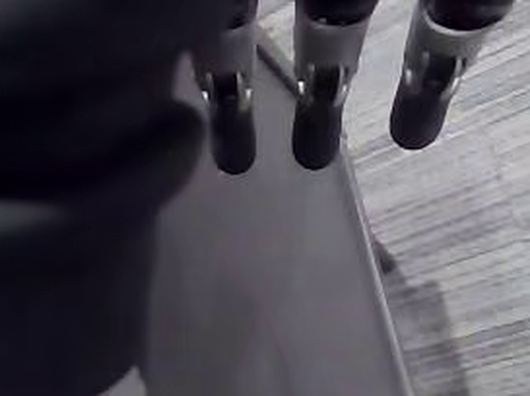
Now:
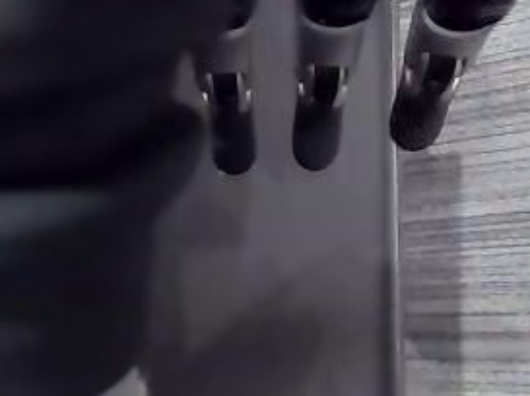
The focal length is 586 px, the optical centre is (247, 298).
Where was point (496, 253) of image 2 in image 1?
[499, 367]
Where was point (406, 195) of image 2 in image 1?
[397, 327]
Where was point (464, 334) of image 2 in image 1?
out of view
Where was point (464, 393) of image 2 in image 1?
out of view
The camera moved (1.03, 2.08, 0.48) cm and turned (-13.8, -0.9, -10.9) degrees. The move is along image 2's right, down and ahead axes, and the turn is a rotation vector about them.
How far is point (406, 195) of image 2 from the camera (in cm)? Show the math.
In image 1: (397, 327)
Lens distortion: small
Corrected for the turn = (397, 327) rotated by (13.8, 0.9, 10.9) degrees = (414, 215)
Shift in y = 215 − 195 = 20 px
Pixels from centre = 215 − 298 = -83 px
Depth = (focal length × move down − pixels from centre × move ahead) ÷ shift = (586 × 2.08 − (-83) × 0.48) ÷ 20 = (1218.88 − (-39.84)) ÷ 20 = 1258.72 ÷ 20 = 62.9 cm
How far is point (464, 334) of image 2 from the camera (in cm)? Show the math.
In image 1: out of view, so can't triangulate
Estimated depth ≈ 59.9 cm
